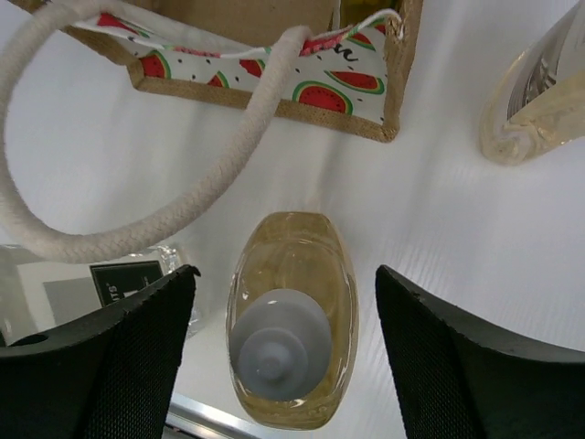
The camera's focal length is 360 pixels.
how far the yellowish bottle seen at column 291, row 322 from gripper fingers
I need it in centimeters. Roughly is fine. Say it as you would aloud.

Four centimetres

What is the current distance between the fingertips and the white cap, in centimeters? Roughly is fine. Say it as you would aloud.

Five centimetres

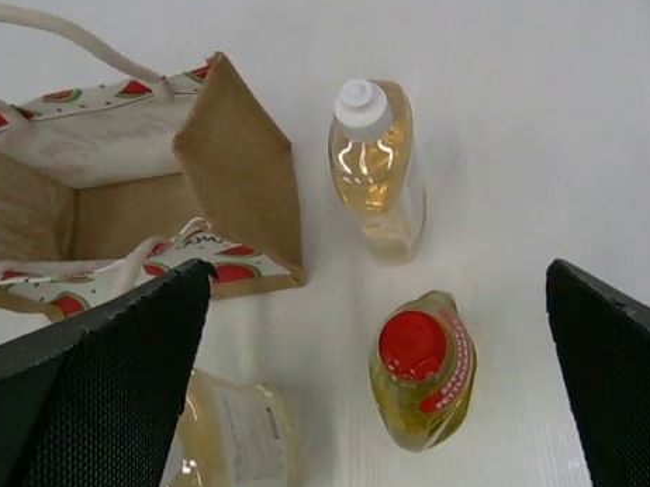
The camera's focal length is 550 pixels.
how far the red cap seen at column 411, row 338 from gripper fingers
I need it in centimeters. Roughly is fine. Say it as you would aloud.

Ten centimetres

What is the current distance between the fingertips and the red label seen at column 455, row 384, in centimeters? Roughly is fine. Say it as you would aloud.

Fourteen centimetres

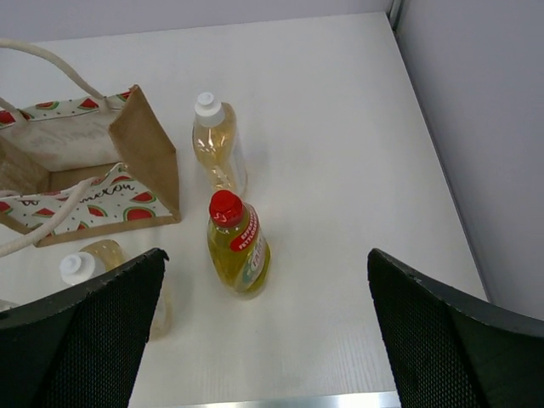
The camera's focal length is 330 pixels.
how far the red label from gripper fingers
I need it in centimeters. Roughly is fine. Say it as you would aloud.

Seventeen centimetres

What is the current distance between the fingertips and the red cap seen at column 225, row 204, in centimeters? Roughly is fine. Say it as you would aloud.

Fourteen centimetres

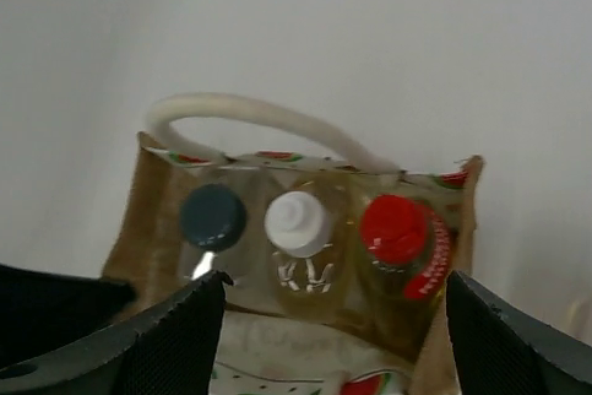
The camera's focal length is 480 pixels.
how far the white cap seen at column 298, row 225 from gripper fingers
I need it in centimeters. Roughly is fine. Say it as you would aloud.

Nine centimetres

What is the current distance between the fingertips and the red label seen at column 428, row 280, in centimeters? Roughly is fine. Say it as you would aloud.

Ten centimetres

